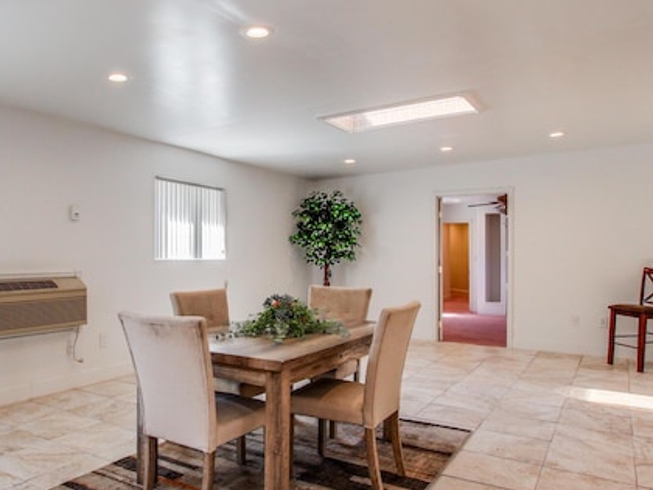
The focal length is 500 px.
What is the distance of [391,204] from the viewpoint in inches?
281

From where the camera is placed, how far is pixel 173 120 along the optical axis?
4.38m

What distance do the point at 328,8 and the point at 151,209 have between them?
11.0ft

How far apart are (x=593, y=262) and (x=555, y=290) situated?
51cm

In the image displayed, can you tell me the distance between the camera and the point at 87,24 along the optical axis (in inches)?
99.0

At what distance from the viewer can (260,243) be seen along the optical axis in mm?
6700

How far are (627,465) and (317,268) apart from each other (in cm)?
523

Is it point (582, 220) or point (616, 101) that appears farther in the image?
point (582, 220)

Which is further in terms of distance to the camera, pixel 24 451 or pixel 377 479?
pixel 24 451

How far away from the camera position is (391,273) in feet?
23.4

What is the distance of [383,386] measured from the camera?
8.23 ft

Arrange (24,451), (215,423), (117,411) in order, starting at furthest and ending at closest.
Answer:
(117,411) > (24,451) > (215,423)

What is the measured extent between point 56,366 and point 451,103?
400 cm

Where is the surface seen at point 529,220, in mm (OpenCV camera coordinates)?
(2474, -301, 6225)

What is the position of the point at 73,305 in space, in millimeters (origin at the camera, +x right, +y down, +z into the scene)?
(-2136, 513, 4116)

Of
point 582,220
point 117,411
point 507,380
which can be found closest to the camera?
point 117,411

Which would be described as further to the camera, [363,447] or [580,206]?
[580,206]

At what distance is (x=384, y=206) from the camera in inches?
282

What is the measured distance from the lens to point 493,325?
855 cm

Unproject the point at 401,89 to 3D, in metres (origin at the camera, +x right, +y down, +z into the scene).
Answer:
(0.53, -1.11, 3.62)

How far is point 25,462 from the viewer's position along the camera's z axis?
2772mm

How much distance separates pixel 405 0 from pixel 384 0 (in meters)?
0.09

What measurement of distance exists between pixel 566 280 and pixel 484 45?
396cm
